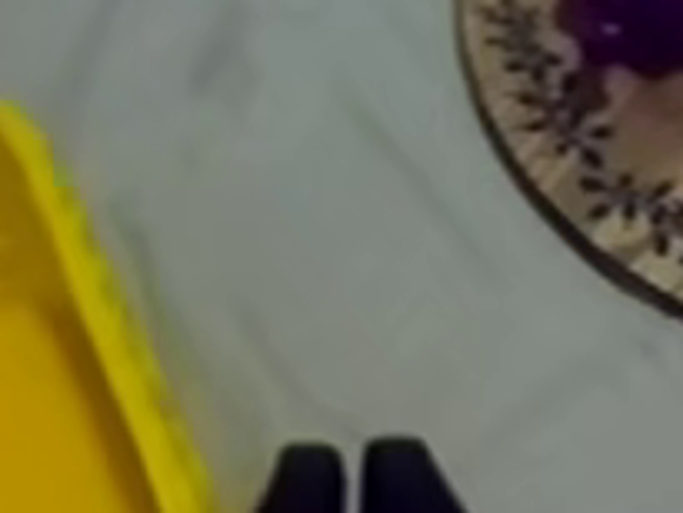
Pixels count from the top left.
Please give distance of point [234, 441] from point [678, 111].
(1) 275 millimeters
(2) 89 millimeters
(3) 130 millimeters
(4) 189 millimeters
4
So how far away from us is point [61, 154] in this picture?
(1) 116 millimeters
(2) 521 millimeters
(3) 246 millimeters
2
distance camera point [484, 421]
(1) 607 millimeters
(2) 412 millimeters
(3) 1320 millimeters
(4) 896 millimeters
2
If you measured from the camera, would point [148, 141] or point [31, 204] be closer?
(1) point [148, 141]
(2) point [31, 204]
2
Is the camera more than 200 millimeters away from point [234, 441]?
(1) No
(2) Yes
2
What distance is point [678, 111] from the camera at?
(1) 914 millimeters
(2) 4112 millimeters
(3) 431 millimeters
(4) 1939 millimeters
3
